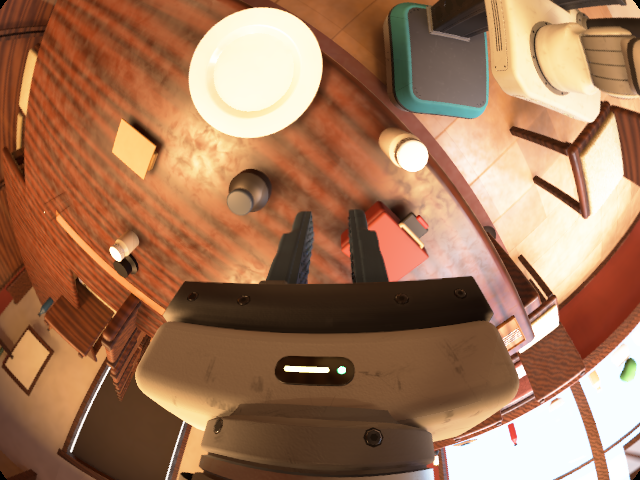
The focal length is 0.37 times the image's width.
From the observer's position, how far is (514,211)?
47.94 inches

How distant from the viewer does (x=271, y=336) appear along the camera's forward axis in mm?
61

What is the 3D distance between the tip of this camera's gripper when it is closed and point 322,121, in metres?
0.31

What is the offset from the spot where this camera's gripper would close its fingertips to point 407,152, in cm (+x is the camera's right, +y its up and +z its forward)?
(11.3, 10.9, 13.4)

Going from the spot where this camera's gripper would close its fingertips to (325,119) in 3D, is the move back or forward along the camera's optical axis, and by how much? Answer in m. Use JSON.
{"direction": "forward", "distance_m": 0.233}

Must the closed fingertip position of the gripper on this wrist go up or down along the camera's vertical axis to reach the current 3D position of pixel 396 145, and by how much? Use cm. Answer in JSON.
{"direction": "up", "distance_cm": 12.3}

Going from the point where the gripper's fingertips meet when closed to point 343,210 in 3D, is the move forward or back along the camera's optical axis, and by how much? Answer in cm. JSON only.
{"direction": "forward", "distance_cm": 33.1}

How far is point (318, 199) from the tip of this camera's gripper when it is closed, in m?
0.33

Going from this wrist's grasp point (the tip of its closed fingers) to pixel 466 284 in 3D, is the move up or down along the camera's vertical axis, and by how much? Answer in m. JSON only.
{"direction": "down", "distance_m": 0.027}

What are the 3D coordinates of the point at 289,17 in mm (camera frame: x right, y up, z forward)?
(-52, 381, 278)

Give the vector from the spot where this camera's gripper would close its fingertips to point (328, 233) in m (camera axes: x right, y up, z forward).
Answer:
(0.011, 0.003, 0.363)

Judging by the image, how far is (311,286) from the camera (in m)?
0.08

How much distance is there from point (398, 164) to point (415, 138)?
0.168ft

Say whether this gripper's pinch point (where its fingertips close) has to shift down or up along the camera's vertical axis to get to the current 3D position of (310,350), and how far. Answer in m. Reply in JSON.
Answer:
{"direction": "down", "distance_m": 0.040}

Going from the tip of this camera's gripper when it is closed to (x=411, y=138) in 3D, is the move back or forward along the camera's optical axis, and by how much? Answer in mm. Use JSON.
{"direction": "forward", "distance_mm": 130}

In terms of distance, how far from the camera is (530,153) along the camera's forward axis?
1.00 m

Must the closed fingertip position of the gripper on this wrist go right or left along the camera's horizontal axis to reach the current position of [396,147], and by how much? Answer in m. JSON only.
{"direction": "right", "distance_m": 0.100}

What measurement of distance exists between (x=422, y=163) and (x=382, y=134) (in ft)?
0.40

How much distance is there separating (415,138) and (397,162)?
5.1 cm

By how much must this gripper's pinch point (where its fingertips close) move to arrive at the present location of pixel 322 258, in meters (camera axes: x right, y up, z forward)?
(-0.001, -0.056, 0.401)
